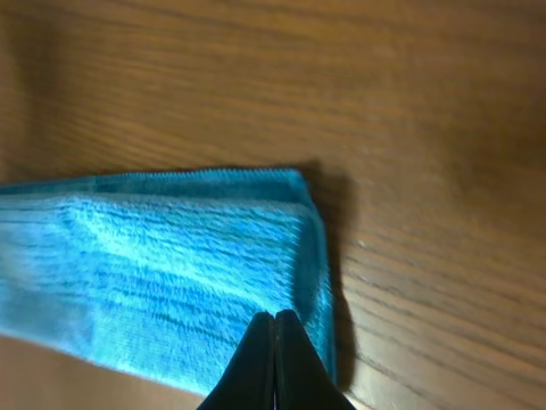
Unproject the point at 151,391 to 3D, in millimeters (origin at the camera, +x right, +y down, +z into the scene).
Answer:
(-75, 115, 227)

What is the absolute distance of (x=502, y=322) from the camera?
0.451ft

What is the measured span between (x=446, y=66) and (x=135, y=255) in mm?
176

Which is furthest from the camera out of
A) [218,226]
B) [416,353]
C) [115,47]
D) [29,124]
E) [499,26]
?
[29,124]

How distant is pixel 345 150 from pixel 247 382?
11.7 cm

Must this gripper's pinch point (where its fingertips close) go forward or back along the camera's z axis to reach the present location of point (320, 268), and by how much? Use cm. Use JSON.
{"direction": "forward", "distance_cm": 7.1}

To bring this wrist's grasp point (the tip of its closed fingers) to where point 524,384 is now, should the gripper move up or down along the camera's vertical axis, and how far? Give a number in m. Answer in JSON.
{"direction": "down", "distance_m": 0.031}

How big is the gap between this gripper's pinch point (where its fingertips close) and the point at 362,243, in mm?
78

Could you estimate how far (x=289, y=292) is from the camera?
160 millimetres

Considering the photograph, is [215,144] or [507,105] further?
[215,144]

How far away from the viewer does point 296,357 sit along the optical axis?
70 millimetres

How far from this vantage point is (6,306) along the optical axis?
10.49 inches

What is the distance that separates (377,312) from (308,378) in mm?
105

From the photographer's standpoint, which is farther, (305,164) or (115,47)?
(115,47)

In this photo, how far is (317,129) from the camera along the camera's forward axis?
0.543 ft

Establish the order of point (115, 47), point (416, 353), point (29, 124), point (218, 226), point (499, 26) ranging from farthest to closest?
point (29, 124)
point (115, 47)
point (218, 226)
point (416, 353)
point (499, 26)

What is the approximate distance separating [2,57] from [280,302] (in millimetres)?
286

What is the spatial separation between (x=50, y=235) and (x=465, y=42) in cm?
25.0

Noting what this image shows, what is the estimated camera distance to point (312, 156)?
0.550 feet

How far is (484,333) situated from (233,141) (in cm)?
13.7

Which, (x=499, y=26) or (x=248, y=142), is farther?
(x=248, y=142)

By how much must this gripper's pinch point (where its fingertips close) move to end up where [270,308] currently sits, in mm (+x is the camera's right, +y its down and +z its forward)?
(0, 13, 75)

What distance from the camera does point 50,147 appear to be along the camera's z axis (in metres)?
0.258

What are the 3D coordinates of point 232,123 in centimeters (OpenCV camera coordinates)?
(-2.0, -4.1, 18.6)

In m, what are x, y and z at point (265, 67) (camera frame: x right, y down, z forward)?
(-0.004, -0.065, 0.175)

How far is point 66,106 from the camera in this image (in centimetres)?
24.6

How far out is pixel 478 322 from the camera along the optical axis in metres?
0.141
